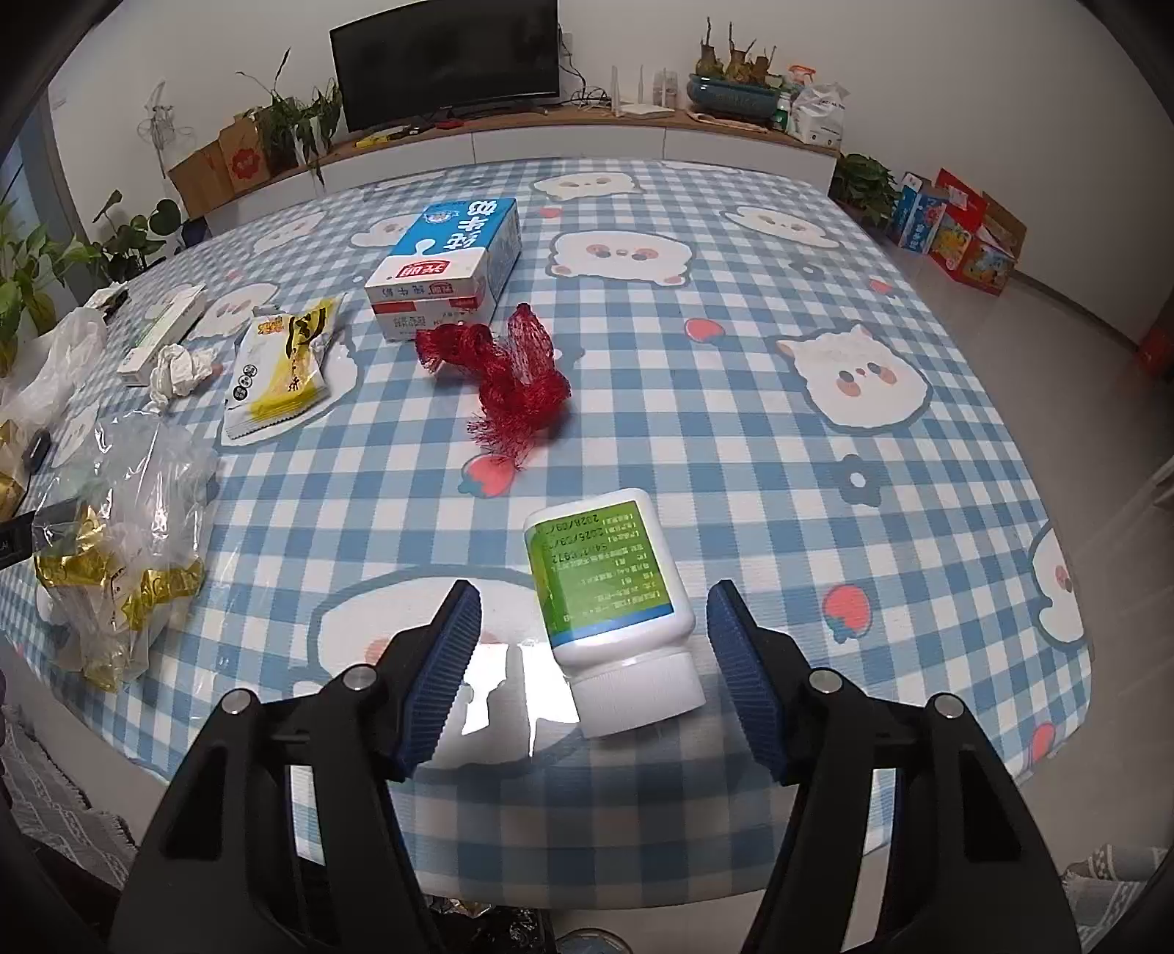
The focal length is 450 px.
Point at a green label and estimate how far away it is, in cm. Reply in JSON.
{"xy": [593, 564], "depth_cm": 12.2}
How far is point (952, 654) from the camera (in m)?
0.140
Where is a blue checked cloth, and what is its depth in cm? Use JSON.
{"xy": [719, 316], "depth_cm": 25.2}
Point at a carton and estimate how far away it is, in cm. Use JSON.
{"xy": [450, 266], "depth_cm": 21.0}
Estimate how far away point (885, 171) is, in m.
1.103
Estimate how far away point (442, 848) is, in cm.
10.6
